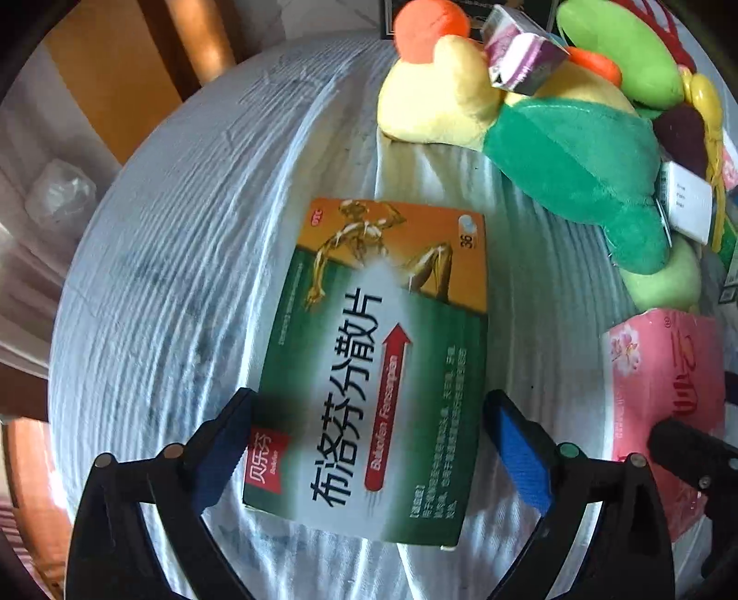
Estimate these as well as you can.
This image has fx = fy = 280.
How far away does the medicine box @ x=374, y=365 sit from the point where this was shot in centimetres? I'd estimate 11 cm.
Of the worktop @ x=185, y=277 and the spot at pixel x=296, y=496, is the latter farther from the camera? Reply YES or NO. NO.
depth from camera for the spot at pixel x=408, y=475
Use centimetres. Its depth is about 9 cm.
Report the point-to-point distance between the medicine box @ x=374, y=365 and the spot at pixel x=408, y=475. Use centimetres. approx 5 cm
